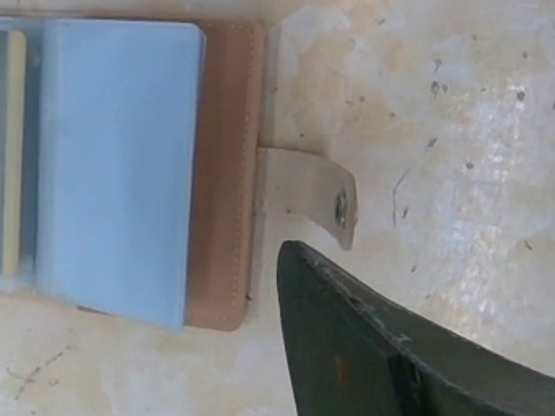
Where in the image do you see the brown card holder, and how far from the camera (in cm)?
[236, 169], 23.2 cm

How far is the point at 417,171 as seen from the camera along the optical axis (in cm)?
23.7

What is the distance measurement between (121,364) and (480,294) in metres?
0.125

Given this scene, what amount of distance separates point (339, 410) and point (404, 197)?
0.136m

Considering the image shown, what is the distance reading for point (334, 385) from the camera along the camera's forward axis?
0.371 feet

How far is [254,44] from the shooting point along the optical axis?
8.83 inches

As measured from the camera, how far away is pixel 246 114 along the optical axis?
0.749 ft

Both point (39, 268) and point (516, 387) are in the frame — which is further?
point (39, 268)

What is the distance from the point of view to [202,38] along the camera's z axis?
0.215 m

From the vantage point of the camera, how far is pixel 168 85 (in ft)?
0.707

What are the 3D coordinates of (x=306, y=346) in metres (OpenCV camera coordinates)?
(0.004, 0.024, 0.128)

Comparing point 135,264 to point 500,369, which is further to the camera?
point 135,264

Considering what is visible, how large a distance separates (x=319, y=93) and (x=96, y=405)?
0.460 ft

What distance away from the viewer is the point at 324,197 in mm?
240

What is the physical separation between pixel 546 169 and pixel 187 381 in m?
0.137

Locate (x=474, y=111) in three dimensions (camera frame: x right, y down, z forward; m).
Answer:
(0.060, -0.031, 0.232)

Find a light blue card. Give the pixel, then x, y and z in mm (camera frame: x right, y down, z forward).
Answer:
(119, 169), at (-52, -12, 226)

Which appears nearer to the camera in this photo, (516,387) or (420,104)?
(516,387)

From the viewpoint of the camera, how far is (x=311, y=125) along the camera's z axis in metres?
0.236
